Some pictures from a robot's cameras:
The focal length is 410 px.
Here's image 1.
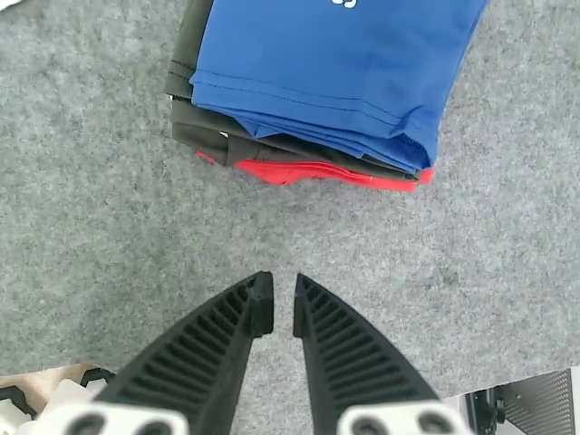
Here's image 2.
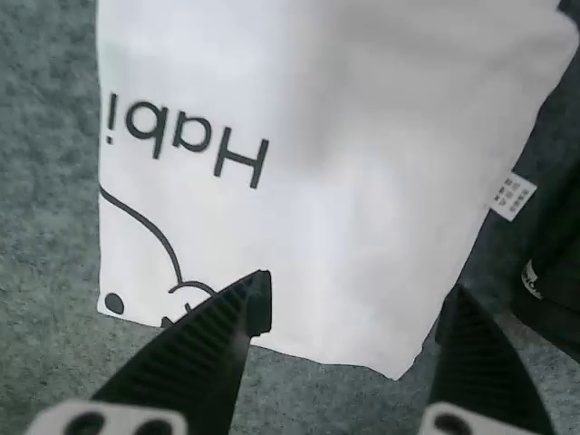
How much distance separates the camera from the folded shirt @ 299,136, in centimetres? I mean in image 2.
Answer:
I'd estimate 16.3 cm.
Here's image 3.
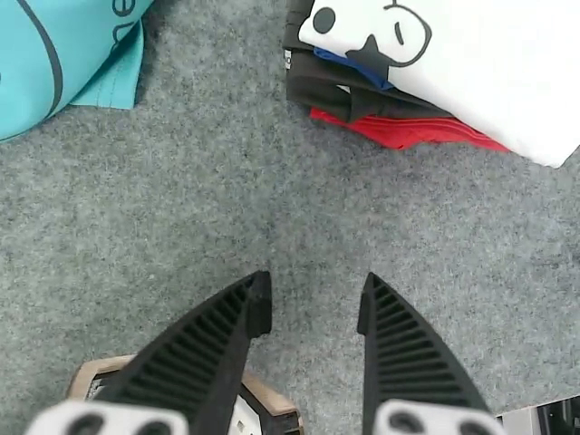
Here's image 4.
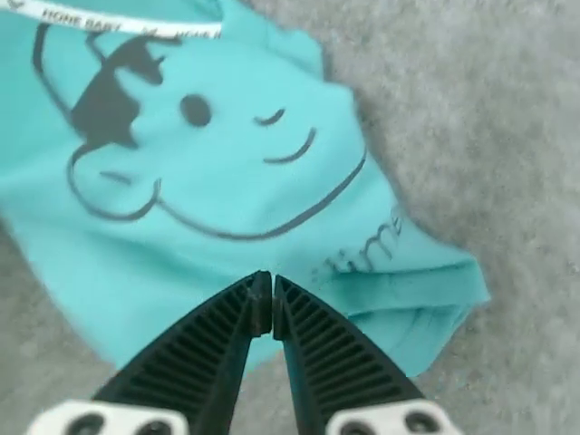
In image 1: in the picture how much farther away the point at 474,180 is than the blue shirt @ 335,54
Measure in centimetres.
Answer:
Something like 8.9 cm.
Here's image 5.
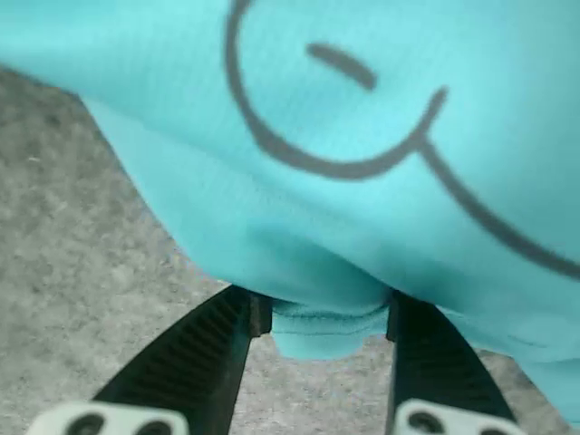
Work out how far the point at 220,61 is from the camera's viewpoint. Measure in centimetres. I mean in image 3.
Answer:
About 23.2 cm.
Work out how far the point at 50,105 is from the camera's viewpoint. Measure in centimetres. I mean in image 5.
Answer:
Roughly 9.3 cm.
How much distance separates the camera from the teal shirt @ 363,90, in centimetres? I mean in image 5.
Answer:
Somewhere near 8.5 cm.
